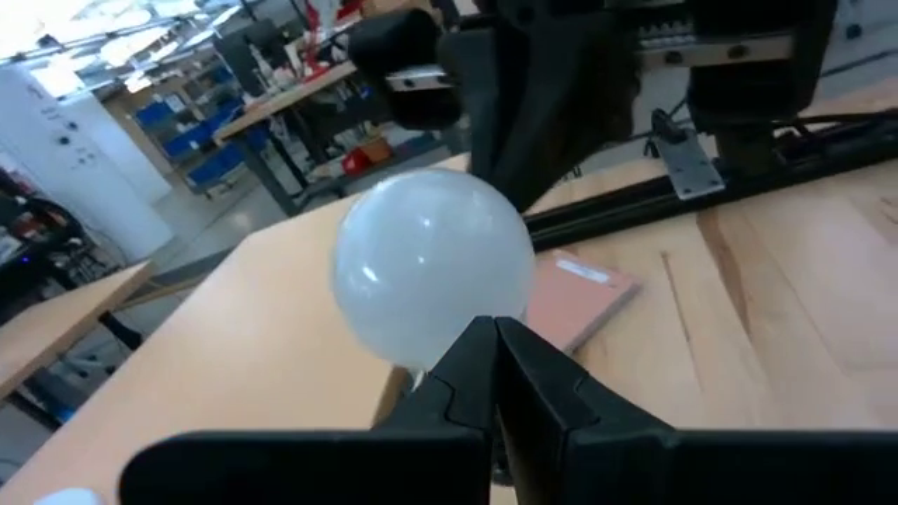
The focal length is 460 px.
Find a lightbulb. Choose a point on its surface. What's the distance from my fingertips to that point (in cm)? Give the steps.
Where the fingertips would meet: at (495, 336), depth ≈ 11.0 cm
Lightbulb: at (431, 265), depth ≈ 12.0 cm
Ahead = object depth - fingertip depth = 12.0 - 11.0 = 1.0 cm
Right of the fingertips ≈ -1.6 cm
Down from the fingertips ≈ -1.7 cm
Straight-line distance = √(ahead² + right² + down²) = √(1.0² + (-1.6)² + (-1.7)²) = 2.5 cm
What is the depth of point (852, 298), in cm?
36.0
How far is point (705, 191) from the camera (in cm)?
51.6
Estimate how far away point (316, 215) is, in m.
1.15
